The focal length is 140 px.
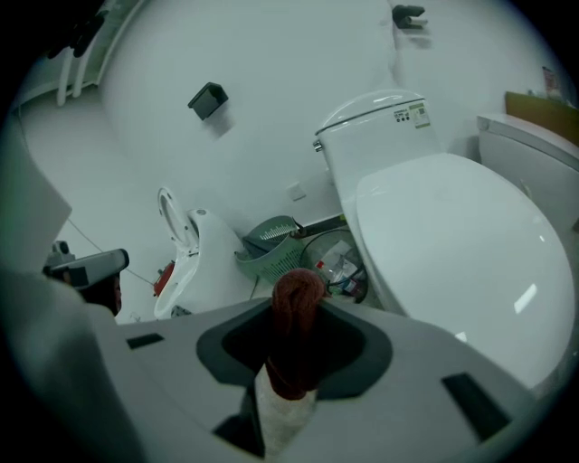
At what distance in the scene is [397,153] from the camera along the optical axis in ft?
1.048

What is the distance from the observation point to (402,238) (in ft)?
0.526

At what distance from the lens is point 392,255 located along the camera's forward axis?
0.154 metres

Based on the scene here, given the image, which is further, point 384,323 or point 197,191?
point 197,191

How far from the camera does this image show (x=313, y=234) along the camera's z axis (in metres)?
1.003

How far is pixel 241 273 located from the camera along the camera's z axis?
0.760 meters

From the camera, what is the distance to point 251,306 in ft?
0.288

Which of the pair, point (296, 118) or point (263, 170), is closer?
point (296, 118)

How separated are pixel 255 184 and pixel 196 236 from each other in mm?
462

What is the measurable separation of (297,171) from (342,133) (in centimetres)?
43.3

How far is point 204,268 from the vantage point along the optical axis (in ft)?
1.851

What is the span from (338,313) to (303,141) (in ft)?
2.504

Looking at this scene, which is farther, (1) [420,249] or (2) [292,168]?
(2) [292,168]

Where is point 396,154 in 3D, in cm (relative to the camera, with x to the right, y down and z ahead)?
(30.5, -23.3, 32.1)

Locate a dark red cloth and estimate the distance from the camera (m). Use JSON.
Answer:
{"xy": [298, 299], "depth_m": 0.089}

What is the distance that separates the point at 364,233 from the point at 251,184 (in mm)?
792

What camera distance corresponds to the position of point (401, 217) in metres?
0.183

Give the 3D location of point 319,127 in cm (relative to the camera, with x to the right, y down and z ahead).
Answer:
(7.3, -31.1, 34.4)
